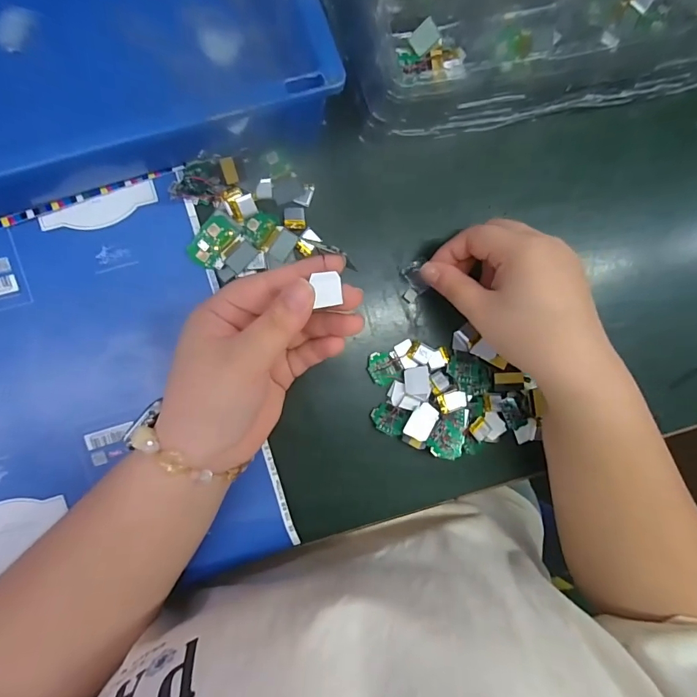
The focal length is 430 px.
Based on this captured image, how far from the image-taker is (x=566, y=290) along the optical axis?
0.832ft

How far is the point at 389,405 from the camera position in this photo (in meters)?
0.320

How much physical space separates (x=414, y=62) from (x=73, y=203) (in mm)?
241

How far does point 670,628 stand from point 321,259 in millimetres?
296

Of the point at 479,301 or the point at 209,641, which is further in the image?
the point at 479,301

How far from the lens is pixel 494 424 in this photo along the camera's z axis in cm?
32.5

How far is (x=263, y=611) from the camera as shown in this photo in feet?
0.721

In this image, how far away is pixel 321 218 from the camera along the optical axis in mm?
310

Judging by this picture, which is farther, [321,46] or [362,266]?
[362,266]

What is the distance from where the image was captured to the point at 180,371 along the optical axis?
0.749 feet

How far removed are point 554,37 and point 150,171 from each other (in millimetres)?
285

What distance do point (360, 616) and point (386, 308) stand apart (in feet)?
0.648

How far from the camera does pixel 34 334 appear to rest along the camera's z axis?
0.922 feet

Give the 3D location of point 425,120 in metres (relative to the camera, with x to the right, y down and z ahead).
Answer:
(0.053, -0.154, 0.289)

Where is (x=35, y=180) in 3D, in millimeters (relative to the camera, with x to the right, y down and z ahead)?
(-207, -111, 281)

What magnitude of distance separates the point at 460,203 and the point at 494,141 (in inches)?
2.33

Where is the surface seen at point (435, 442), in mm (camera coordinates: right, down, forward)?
(64, 69, 312)

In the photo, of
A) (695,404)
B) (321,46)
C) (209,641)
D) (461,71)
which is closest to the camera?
(209,641)

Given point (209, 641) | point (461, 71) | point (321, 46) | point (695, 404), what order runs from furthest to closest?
point (695, 404)
point (461, 71)
point (321, 46)
point (209, 641)

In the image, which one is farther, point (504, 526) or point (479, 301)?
point (504, 526)

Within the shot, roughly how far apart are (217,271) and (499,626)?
0.269 meters

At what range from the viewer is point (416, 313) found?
32.4 cm

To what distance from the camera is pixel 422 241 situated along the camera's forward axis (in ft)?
1.063
